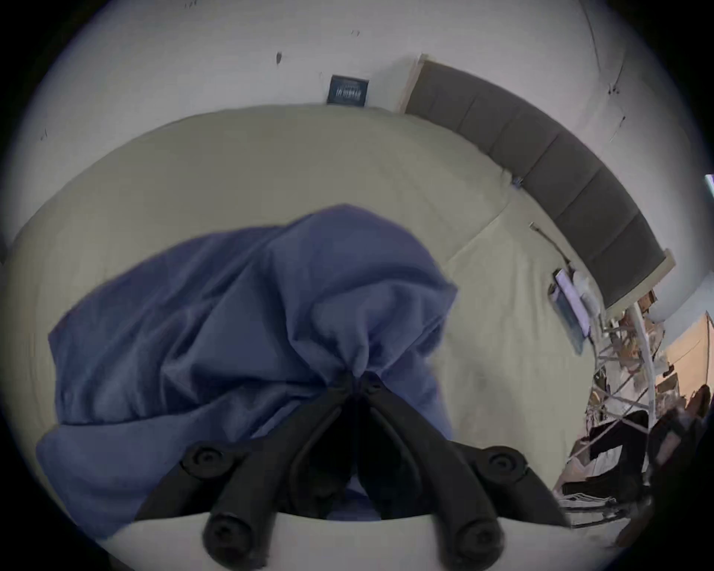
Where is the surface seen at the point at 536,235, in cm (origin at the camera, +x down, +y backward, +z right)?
(-10.9, -33.1, 37.8)

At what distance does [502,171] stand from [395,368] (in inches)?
25.44

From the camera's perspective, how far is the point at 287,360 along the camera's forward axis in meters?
0.116

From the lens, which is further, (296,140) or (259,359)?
(296,140)

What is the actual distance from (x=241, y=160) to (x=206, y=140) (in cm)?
15.6

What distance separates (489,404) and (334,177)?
284mm

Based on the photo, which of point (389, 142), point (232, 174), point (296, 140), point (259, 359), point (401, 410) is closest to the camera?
point (401, 410)

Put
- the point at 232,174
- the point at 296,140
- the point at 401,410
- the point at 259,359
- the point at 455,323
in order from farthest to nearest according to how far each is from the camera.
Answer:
1. the point at 296,140
2. the point at 232,174
3. the point at 455,323
4. the point at 259,359
5. the point at 401,410

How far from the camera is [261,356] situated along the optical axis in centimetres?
11.3

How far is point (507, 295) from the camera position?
0.670 feet

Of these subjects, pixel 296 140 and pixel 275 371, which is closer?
pixel 275 371

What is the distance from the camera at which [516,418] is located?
0.129m

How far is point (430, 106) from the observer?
2.028ft

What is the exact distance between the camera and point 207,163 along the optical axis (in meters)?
0.207

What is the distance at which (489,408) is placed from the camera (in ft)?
0.427

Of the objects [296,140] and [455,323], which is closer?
[455,323]

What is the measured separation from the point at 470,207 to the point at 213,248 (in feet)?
1.112

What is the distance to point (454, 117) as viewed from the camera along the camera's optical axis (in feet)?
1.835

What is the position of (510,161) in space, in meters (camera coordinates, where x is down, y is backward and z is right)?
(-0.391, -0.469, 0.476)

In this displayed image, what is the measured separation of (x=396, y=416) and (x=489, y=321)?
15.7 cm

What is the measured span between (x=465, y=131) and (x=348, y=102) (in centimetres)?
49.4

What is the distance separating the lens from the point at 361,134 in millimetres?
361

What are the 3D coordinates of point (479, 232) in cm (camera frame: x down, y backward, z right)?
(-7.5, -25.4, 16.8)
